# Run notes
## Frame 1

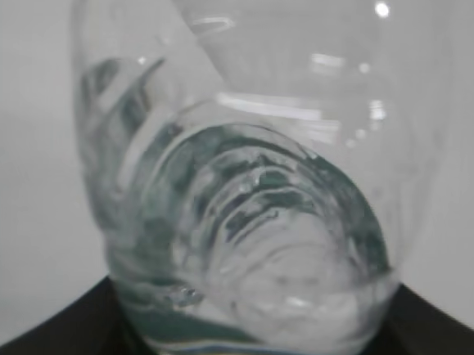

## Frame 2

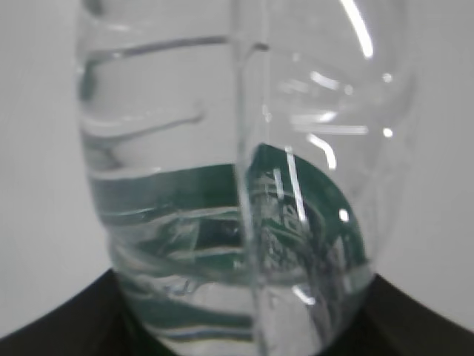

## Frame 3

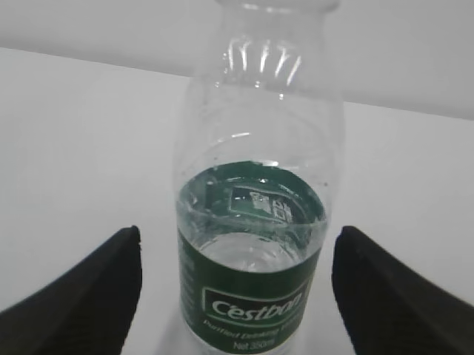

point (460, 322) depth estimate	7.2 centimeters
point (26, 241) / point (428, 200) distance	28.4 centimeters
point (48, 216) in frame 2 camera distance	29.3 centimeters
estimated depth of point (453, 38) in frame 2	26.9 centimeters
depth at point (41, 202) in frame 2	28.5 centimeters
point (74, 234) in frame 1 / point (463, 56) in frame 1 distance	40.1 centimeters
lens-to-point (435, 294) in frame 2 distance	25.9 centimeters
